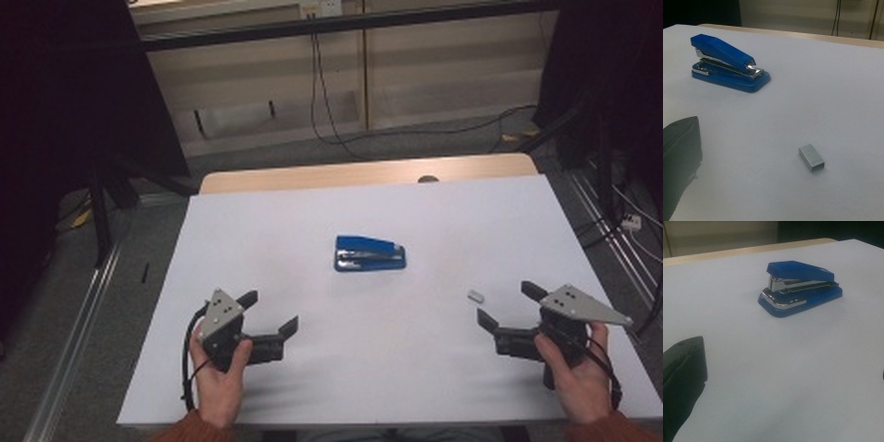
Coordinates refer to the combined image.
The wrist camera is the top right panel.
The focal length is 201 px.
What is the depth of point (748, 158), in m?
0.188
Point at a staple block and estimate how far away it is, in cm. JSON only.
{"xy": [812, 157], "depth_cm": 17.7}
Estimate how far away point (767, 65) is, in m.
0.344
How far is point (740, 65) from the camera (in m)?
0.279
